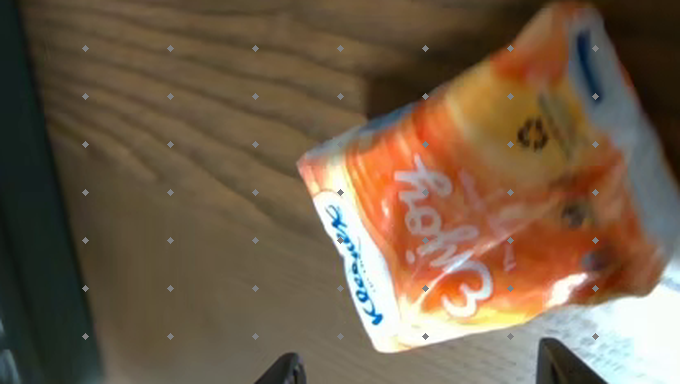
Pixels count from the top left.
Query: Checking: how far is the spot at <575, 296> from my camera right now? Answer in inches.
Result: approximately 3.3 inches
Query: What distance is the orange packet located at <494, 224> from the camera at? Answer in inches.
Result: approximately 3.4 inches
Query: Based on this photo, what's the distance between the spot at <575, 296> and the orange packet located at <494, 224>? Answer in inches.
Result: approximately 0.7 inches
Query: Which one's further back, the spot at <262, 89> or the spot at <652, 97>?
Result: the spot at <262, 89>
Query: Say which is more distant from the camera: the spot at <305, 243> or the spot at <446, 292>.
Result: the spot at <305, 243>
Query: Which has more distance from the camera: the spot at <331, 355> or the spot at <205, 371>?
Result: the spot at <205, 371>
